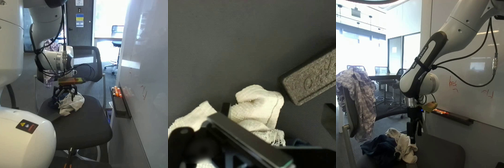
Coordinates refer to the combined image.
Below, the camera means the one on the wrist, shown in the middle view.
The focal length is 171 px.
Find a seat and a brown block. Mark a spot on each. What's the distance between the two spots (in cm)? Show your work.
Seat: pixel (188, 56), depth ≈ 25.1 cm
Brown block: pixel (324, 72), depth ≈ 25.6 cm
Offset in the image plane ≈ 20.4 cm
Depth offset = 25.6 - 25.1 = 0.5 cm
Straight-line distance = √(offset in the image plane² + depth offset²) = √(20.4² + 0.5²) = 20.4 cm
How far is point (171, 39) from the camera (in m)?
0.245
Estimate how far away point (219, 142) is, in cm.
10.0
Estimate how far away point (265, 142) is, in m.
0.090
